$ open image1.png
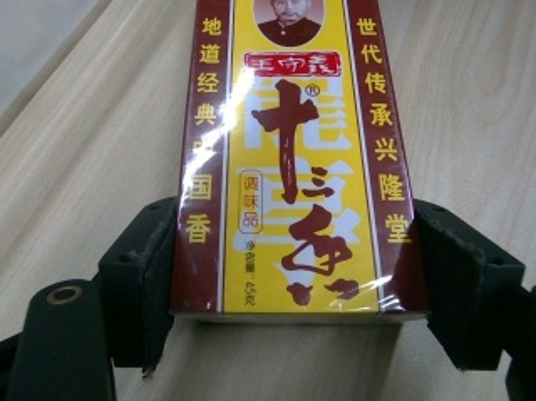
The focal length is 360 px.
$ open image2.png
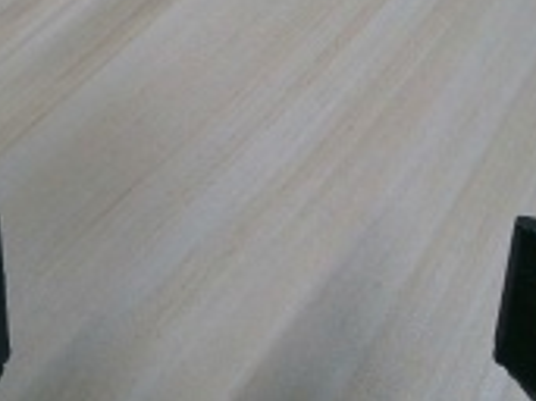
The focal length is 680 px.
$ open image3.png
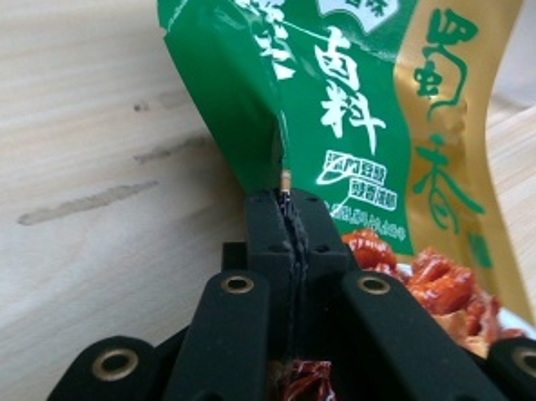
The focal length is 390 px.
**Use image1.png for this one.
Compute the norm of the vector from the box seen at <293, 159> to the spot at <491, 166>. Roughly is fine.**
Close to 80mm.

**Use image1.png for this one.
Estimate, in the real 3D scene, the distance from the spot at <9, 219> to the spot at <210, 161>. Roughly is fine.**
Around 74mm, point to point.

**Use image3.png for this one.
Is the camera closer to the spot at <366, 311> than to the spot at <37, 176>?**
yes

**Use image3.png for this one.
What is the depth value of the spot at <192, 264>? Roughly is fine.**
Estimated at 137mm.

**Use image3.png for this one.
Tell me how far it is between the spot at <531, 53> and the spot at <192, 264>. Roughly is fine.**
188mm or so.

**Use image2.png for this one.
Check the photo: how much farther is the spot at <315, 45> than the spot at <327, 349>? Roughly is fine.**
Looks like 40mm.

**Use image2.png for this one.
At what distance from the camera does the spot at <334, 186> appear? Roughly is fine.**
153mm, roughly.

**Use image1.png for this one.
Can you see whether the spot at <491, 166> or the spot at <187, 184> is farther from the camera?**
The spot at <491, 166>, I'd say.

